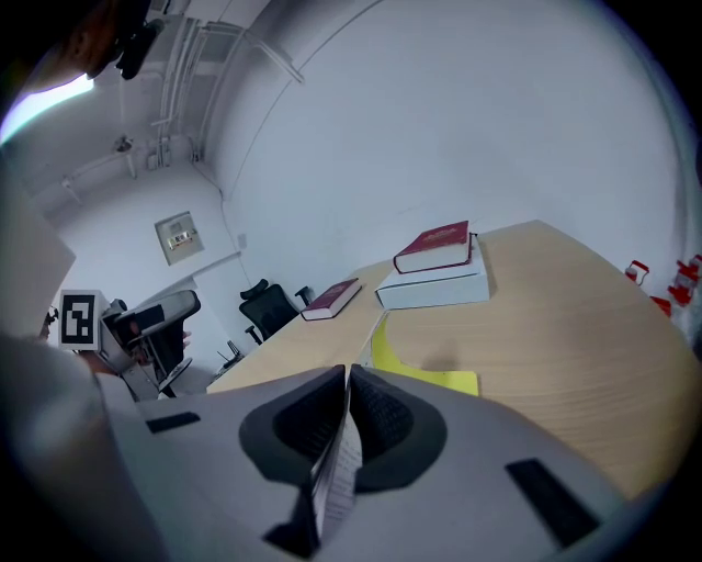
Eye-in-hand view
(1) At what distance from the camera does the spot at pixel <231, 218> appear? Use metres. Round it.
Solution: about 1.7 metres
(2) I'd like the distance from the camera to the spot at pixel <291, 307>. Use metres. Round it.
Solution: about 1.7 metres
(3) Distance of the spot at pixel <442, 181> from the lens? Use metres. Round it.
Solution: about 0.6 metres
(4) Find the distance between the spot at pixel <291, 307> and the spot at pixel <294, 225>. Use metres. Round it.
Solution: about 0.9 metres
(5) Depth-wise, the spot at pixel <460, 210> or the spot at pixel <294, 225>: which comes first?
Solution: the spot at pixel <460, 210>
